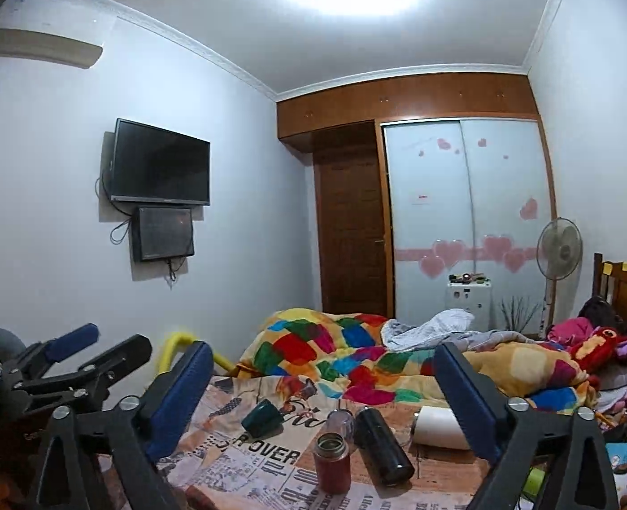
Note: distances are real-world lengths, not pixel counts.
> Please give distance of pixel (291, 285) from pixel (350, 83).
2.1m
> Pick the nearer of pixel (166, 80) and pixel (307, 461).
pixel (307, 461)
> If I drew a straight line from the black flask @ (383, 446) to pixel (500, 196), how long would it be?
2.2m
> how far between pixel (307, 461) and pixel (338, 169)
3.1m
> How far away from the viewer does pixel (291, 285) sit?
2.9m
